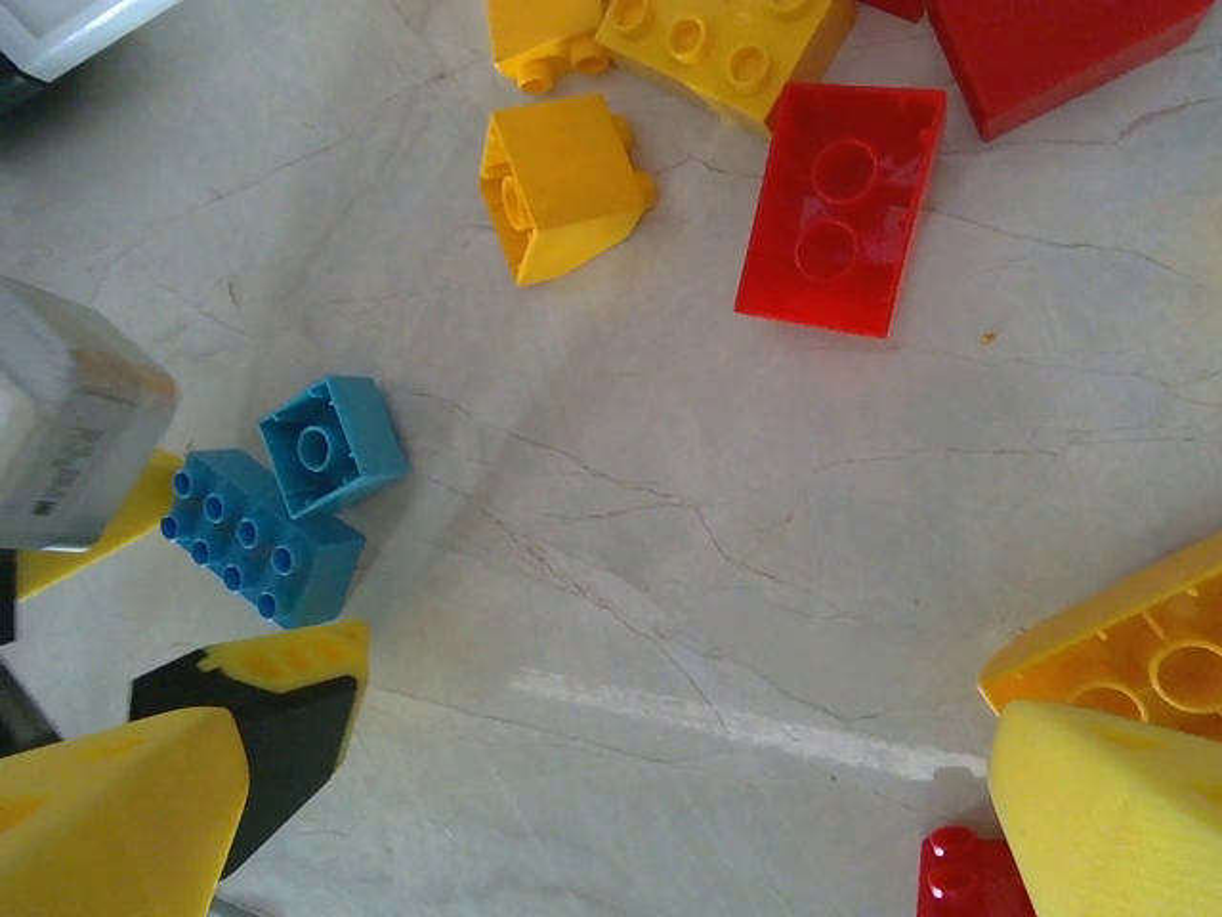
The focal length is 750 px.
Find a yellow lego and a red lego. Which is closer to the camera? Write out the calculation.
Yellow lego: pixel (566, 195), depth ≈ 17.3 cm
Red lego: pixel (850, 157), depth ≈ 15.2 cm
Comparison: 15.2 < 17.3
Closer: red lego
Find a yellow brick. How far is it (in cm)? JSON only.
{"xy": [541, 39], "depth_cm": 18.4}
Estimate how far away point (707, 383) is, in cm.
18.7
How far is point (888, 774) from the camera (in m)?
0.174
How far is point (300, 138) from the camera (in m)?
0.239
